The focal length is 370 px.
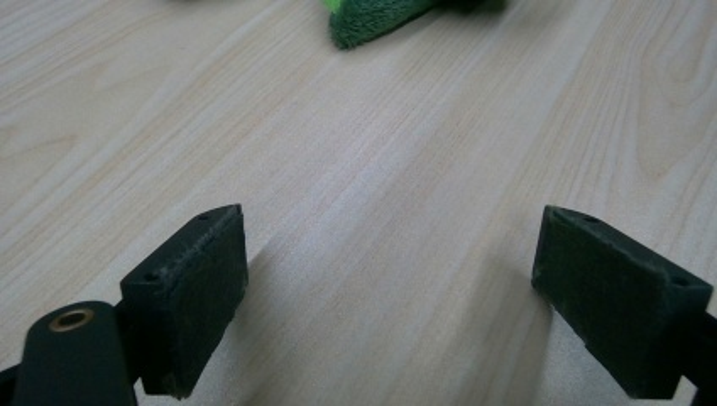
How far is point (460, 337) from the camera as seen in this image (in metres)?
0.097

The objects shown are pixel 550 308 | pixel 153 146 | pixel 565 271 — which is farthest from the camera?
pixel 153 146

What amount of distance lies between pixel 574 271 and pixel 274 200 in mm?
83

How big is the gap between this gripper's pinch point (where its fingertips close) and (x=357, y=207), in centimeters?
1.2

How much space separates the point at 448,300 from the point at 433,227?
2.2 cm

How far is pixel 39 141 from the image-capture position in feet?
0.414

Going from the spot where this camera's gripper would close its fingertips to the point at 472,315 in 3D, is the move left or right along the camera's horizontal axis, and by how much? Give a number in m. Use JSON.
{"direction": "right", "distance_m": 0.021}

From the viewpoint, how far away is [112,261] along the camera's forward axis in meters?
0.106

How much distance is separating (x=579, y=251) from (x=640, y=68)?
11.3 centimetres

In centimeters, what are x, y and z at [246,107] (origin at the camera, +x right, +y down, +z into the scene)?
(-4.1, -3.5, 13.3)

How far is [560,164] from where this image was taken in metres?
0.122

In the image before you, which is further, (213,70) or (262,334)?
(213,70)

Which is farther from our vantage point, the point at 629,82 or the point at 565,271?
the point at 629,82

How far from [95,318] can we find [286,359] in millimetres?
51

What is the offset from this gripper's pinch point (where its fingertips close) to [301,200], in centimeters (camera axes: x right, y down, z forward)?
(-2.7, -0.8, 0.2)

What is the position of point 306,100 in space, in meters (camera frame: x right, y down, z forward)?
(-0.019, -0.038, 0.135)

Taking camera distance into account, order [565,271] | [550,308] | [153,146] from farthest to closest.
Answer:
[153,146] > [550,308] > [565,271]

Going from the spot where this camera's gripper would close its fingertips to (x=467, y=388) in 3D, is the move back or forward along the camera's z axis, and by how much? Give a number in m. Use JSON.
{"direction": "back", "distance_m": 0.022}

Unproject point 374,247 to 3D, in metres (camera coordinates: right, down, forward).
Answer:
(0.005, 0.013, 0.109)

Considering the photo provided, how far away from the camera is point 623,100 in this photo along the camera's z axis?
13.5 cm

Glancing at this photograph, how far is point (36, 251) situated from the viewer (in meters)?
0.108

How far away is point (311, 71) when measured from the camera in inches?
5.58

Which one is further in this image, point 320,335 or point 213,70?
point 213,70

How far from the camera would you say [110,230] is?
111 mm

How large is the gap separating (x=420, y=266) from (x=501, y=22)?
116 mm

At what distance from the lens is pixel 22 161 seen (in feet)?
0.401
